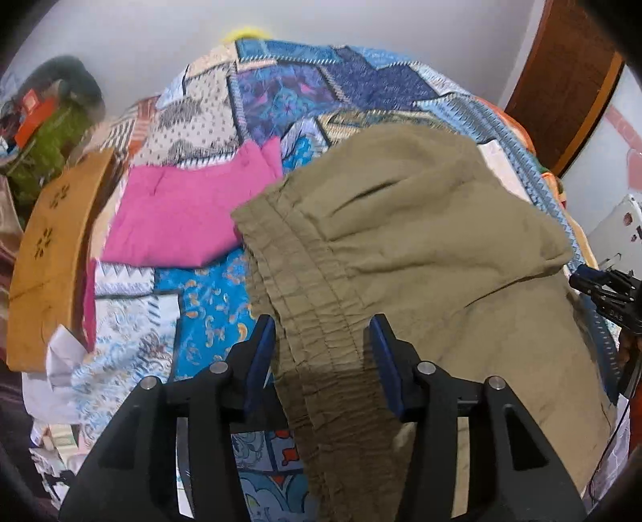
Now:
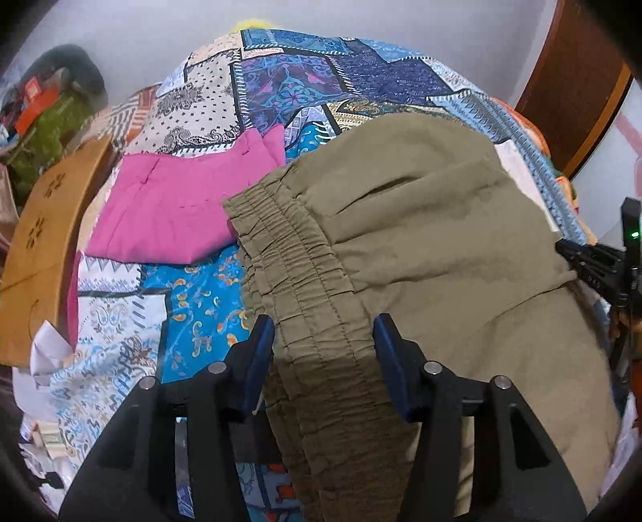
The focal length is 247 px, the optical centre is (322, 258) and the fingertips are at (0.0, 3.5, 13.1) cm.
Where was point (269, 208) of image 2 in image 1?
[270, 215]
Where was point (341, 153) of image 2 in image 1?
[333, 164]
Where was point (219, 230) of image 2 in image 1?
[225, 235]
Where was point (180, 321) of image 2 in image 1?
[193, 317]
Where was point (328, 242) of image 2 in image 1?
[323, 240]
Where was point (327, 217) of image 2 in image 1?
[322, 220]
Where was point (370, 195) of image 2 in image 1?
[359, 199]
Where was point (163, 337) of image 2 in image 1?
[177, 333]
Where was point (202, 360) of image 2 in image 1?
[215, 350]
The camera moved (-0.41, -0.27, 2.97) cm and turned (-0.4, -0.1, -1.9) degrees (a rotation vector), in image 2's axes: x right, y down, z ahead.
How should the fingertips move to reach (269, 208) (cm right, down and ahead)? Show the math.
Match in image 1: (270, 215)
Lens distortion: small
Without the rotation = (270, 215) rotated by (0.4, 0.1, 1.9) degrees = (272, 212)
Parallax in y = 212 - 208 = 4 px, too small to triangulate
Estimated depth ≈ 16.4 cm
Right of the camera = (x - centre x) × depth / focal length = (269 - 322) × 16.4 / 247 = -3.5 cm
Down from the camera = (y - centre y) × depth / focal length = (208 - 258) × 16.4 / 247 = -3.3 cm
From the fingertips = (right, down, depth) - fingertips = (-3.5, -3.3, 16.4) - (0.0, 3.5, 13.1) = (-3.5, -6.8, 3.3) cm
Between the fingers? no
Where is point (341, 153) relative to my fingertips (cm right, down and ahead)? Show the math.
Match in image 1: (333, 164)
Lens distortion: too large to triangulate
Estimated depth ≈ 17.9 cm
Right of the camera ≈ 1.5 cm
Down from the camera ≈ -8.2 cm
From the fingertips = (right, down, depth) - fingertips = (1.5, -8.2, 17.9) - (0.0, 3.5, 13.1) = (1.5, -11.7, 4.8) cm
Between the fingers? no
